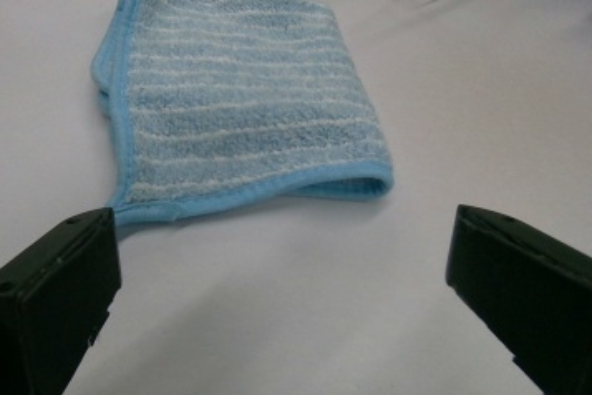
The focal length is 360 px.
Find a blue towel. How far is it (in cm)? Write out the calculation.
Pixel: (236, 105)
Edges: (108, 114), (362, 87)
Size in the image = √((362 − 108)² + (114 − 87)²) = 255 px
Real size ≈ 13.6 cm
Depth = focal length × real size / size in the image = 360 × 13.6 / 255 = 19.2 cm
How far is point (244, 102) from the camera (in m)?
0.180
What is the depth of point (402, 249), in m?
0.164
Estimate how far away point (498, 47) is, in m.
0.282
